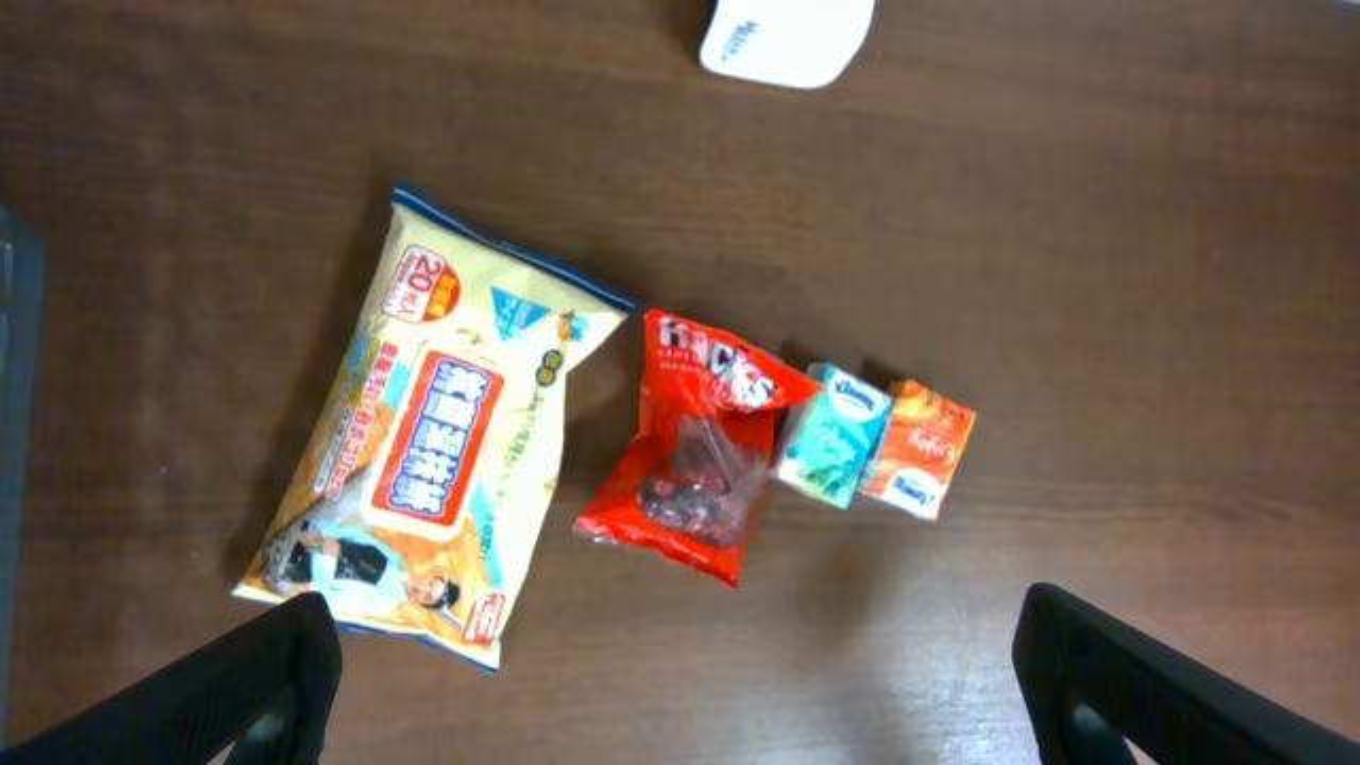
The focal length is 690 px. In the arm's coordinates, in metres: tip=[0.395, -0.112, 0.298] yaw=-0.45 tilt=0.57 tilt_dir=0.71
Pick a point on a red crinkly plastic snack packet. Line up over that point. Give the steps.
Red crinkly plastic snack packet: at (672, 506)
Spot straight below the gripper: (547, 478)
Gap right in the picture ≈ 0.064 m
Gap up in the picture ≈ -0.013 m
Picture right, in the arm's axes = (cos(yaw), sin(yaw)) = (cos(-0.45), sin(-0.45)) = (0.900, -0.435)
Picture up, in the arm's axes = (-sin(yaw), cos(yaw)) = (0.435, 0.900)
Move = gap right × picture right + gap up × picture up = 0.064 × (0.900, -0.435) + (-0.013) × (0.435, 0.900) = (0.052, -0.040) m
Goal = tip + move = (0.395, -0.112) + (0.052, -0.040) = (0.447, -0.152) m
Distance to move = √(0.052² + (-0.040)²) = 0.066 m
Already lined up (within 0.02 m)? 0.066 ≥ 0.02, so no
